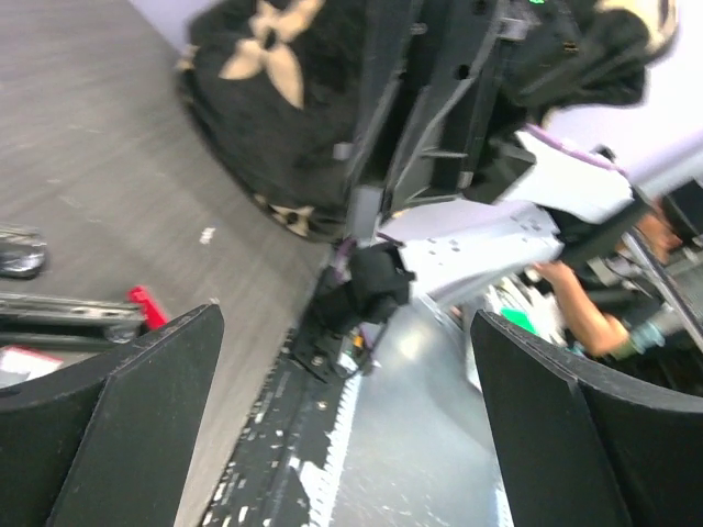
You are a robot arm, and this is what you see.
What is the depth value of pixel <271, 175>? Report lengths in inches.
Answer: Roughly 23.5 inches from the viewpoint.
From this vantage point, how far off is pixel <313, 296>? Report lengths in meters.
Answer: 0.620 meters from the camera.
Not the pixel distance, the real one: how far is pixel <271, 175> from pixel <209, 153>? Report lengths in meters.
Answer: My estimate is 0.101 meters.
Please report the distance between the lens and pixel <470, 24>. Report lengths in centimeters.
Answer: I'd say 20.1 centimeters.
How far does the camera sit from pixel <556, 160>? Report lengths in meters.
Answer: Roughly 0.386 meters.
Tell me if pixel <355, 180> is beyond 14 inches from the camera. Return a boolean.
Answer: False
